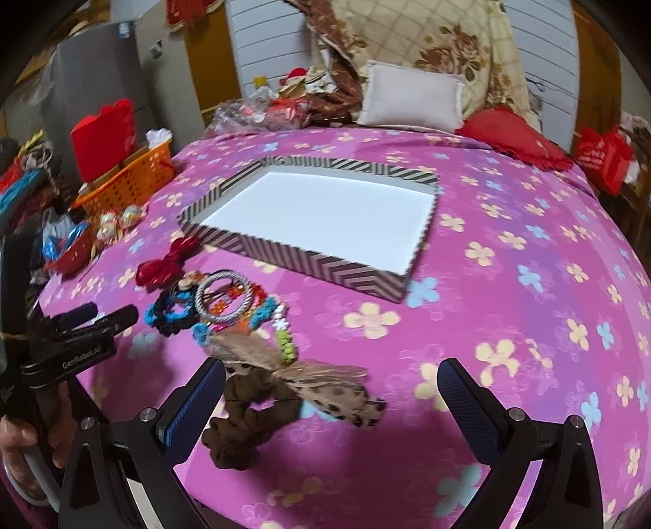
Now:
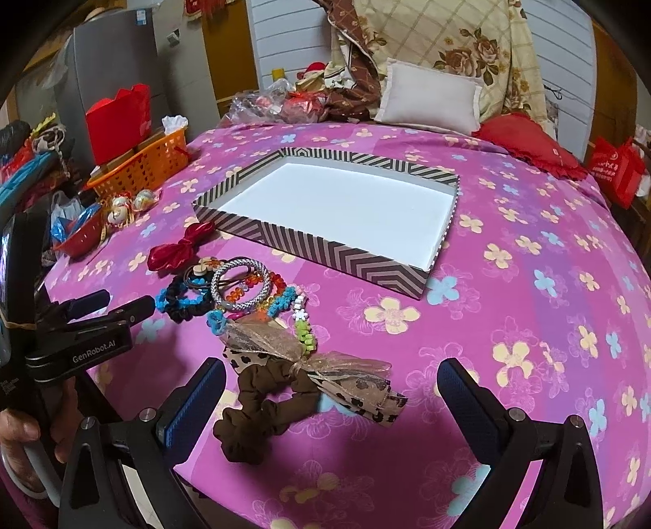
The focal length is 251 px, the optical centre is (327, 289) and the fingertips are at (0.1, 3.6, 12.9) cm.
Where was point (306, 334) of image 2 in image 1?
[286, 342]
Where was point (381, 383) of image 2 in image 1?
[357, 389]
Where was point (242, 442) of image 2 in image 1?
[228, 449]
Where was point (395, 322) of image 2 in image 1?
[374, 327]
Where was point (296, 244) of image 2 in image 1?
[275, 255]
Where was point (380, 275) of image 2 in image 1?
[358, 281]
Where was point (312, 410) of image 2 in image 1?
[294, 417]
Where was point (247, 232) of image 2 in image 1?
[229, 245]
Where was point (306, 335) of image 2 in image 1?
[286, 344]
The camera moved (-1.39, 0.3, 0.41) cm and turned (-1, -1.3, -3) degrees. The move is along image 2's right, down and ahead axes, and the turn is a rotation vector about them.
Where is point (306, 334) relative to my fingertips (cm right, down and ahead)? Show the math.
Same point in image 1: (286, 342)
Lens distortion: small
Corrected for the turn = (286, 342) rotated by (1, 1.3, 3) degrees = (289, 335)
Shift in x = 289 - 306 = -17 px
Pixels from centre = 289 - 327 = -38 px
Depth = (focal length * move right - pixels from centre * move ahead) / shift = (251 * (-1.39) - (-38) * 0.41) / (-17) = (-348.89 - (-15.58)) / (-17) = -333.31 / (-17) = 19.6 cm
Right of the camera = (x - centre x) * depth / focal length = (306 - 327) * 19.6 / 251 = -1.6 cm
Down from the camera = (y - centre y) * depth / focal length = (334 - 289) * 19.6 / 251 = 3.5 cm
From the fingertips = (right, down, depth) - fingertips = (-1.6, 3.5, 19.6) - (0.1, 3.6, 12.9) = (-1.7, -0.1, 6.7) cm
Is that point where the fingertips would close? no
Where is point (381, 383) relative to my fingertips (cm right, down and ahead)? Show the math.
Same point in image 1: (357, 389)
Lens distortion: too large to triangulate
Depth by eye ~ 13.8 cm
Right of the camera ~ 3.2 cm
Down from the camera ~ 5.6 cm
From the fingertips = (right, down, depth) - fingertips = (3.2, 5.6, 13.8) - (0.1, 3.6, 12.9) = (3.1, 2.0, 0.9) cm
Is that point where the fingertips would close? no
